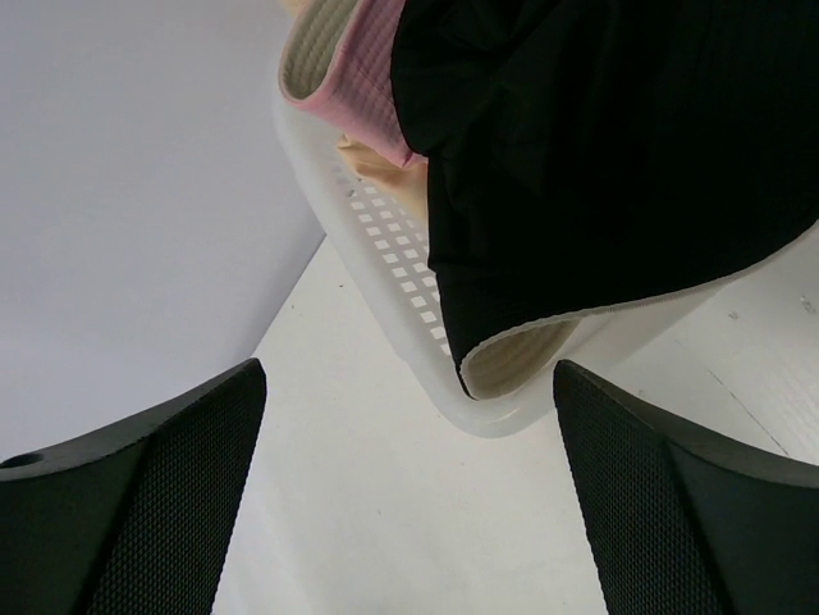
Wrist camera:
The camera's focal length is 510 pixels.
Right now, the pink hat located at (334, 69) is 152 mm from the gripper tips.
